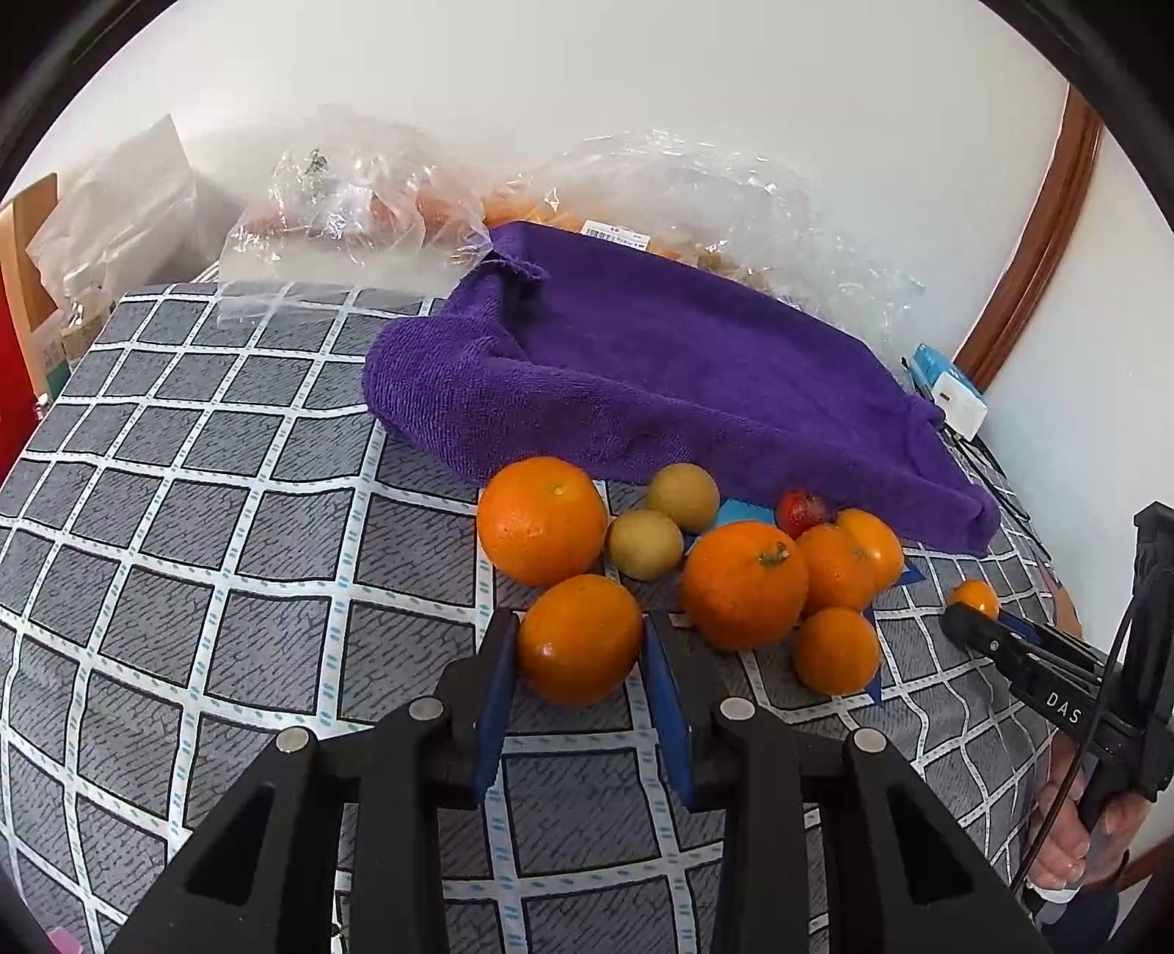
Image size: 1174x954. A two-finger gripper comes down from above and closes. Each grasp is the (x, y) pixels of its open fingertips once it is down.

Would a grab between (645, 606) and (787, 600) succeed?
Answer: Yes

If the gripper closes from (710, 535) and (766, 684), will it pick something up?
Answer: Yes

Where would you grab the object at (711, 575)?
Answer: [[659, 537], [790, 674]]

